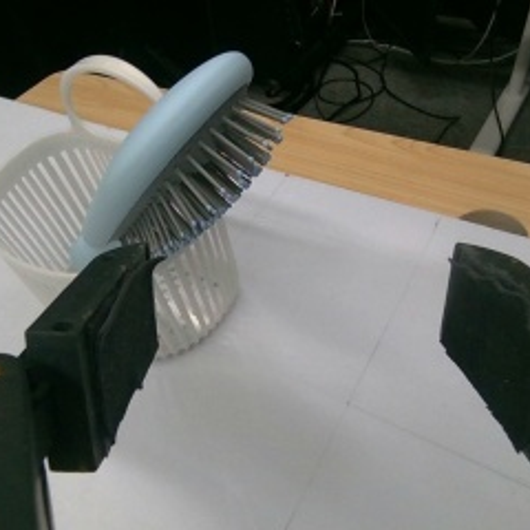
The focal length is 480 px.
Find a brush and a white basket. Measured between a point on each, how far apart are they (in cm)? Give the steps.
Brush: at (193, 155), depth ~ 15.3 cm
White basket: at (36, 197), depth ~ 29.6 cm
Difference across the image ~ 11.8 cm
Depth difference = 29.6 - 15.3 = 14.3 cm
Total distance = sqrt(difference across the image**2 + depth difference**2) = sqrt(11.8**2 + 14.3**2) = 18.5 cm
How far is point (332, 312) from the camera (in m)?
0.290
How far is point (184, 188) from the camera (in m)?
0.161
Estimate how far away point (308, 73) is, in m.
1.695
